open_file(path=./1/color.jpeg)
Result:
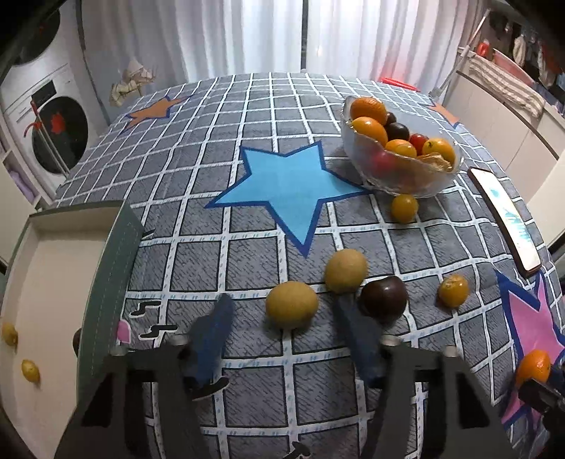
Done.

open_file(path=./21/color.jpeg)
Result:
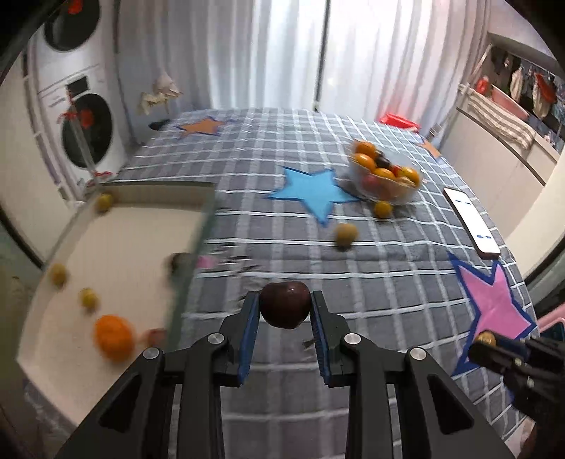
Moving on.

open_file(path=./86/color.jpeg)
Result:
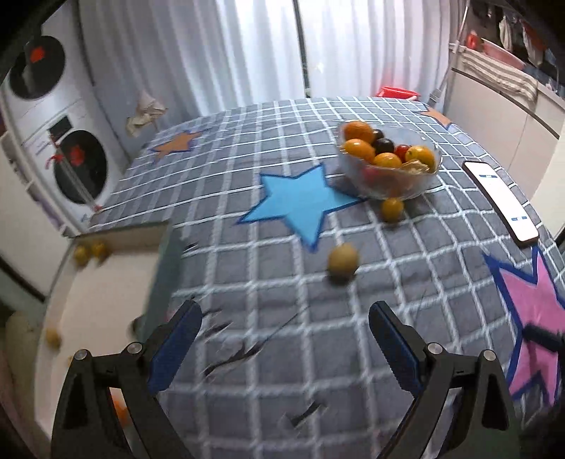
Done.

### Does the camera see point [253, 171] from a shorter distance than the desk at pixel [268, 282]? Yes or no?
No

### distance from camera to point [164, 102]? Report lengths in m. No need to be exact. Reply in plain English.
Point [164, 102] has a depth from the camera of 1.17 m.

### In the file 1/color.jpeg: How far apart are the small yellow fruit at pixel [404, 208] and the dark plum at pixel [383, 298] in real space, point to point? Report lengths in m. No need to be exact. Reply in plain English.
The distance of the small yellow fruit at pixel [404, 208] from the dark plum at pixel [383, 298] is about 0.08 m.

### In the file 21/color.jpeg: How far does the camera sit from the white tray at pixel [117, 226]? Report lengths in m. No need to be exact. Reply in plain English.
Measured from the camera, the white tray at pixel [117, 226] is 0.23 m away.

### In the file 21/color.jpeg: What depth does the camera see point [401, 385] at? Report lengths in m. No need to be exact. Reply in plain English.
Point [401, 385] sits 0.06 m from the camera.

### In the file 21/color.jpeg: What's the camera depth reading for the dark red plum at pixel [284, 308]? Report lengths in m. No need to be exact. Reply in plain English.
The z-distance from the camera to the dark red plum at pixel [284, 308] is 0.11 m.

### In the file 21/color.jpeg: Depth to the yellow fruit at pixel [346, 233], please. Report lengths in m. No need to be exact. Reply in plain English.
The depth at the yellow fruit at pixel [346, 233] is 0.22 m.

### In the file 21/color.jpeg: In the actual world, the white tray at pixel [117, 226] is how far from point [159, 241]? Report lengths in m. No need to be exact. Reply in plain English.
Between the white tray at pixel [117, 226] and point [159, 241], the distance is 0.09 m.

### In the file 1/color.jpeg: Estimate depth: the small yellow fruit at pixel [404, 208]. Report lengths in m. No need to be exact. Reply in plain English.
The small yellow fruit at pixel [404, 208] lies at roughly 0.15 m from the camera.

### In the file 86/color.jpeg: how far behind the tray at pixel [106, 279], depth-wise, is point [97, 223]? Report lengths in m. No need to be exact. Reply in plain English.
Seen from the camera, point [97, 223] lies further off than the tray at pixel [106, 279] by about 0.08 m.

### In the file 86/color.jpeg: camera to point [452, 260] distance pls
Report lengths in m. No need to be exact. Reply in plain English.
Point [452, 260] lies at roughly 0.16 m from the camera.

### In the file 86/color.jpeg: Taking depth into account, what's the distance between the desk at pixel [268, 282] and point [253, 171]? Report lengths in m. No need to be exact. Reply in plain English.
The estimated distance from point [253, 171] to the desk at pixel [268, 282] is 0.16 m.

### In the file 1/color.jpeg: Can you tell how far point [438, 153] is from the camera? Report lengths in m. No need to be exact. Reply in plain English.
Along the camera's viewing axis, point [438, 153] is 0.13 m out.

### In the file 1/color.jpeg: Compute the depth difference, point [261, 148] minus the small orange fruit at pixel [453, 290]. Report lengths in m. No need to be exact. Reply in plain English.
The distance from the camera to point [261, 148] exceeds that to the small orange fruit at pixel [453, 290] by 0.10 m.

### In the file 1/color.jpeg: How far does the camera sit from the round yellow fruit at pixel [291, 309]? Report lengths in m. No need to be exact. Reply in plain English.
The z-distance from the camera to the round yellow fruit at pixel [291, 309] is 0.10 m.

